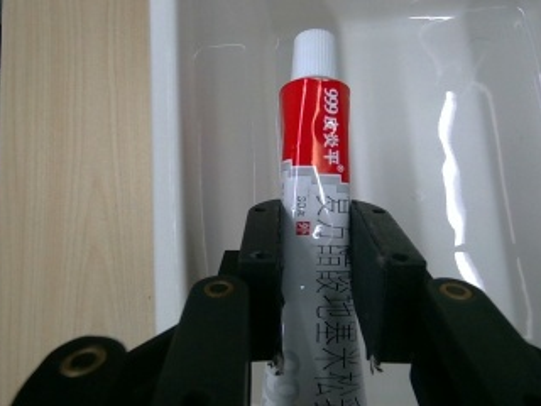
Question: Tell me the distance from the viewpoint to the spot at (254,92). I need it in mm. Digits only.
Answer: 227

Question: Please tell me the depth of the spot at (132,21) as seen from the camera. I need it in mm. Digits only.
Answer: 246

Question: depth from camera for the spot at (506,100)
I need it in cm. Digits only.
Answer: 20.2

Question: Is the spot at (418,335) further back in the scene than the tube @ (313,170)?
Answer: no

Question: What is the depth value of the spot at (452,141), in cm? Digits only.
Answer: 20.3

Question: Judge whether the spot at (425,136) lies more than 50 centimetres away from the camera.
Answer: no

